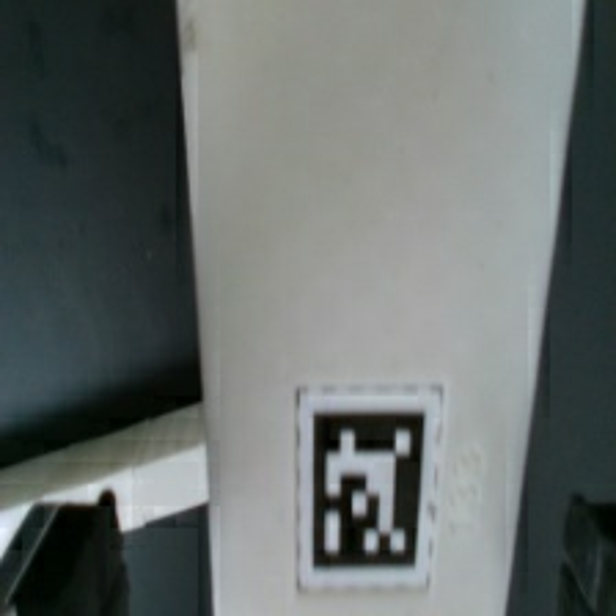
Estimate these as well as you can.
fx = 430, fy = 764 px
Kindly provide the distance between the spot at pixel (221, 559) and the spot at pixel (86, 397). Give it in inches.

8.1 inches.

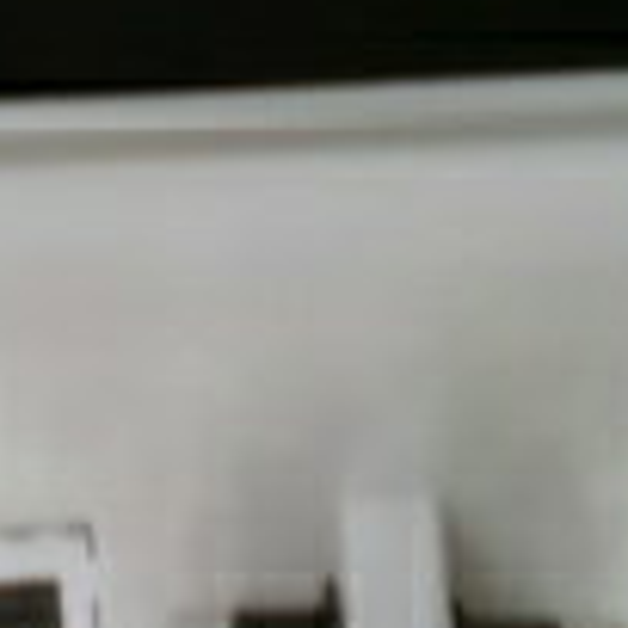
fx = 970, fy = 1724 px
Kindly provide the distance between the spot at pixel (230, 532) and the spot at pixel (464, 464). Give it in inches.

1.0 inches.

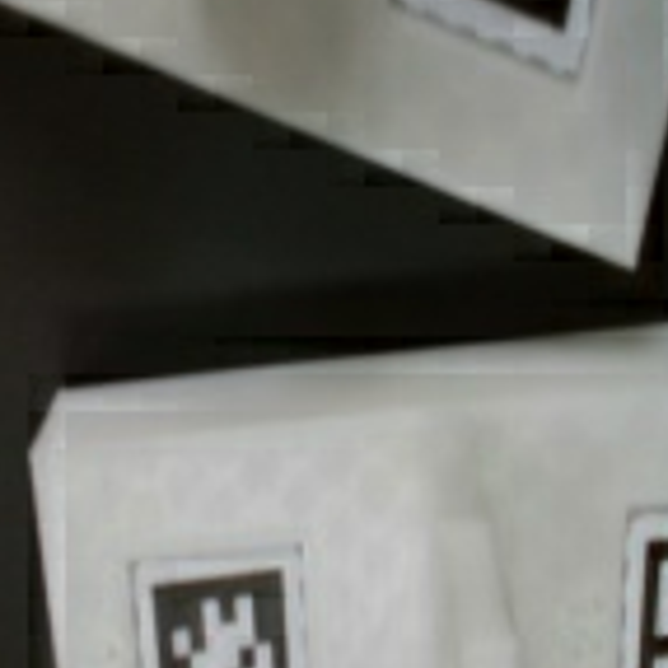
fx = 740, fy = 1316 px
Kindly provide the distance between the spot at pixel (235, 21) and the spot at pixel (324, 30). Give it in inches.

0.4 inches.

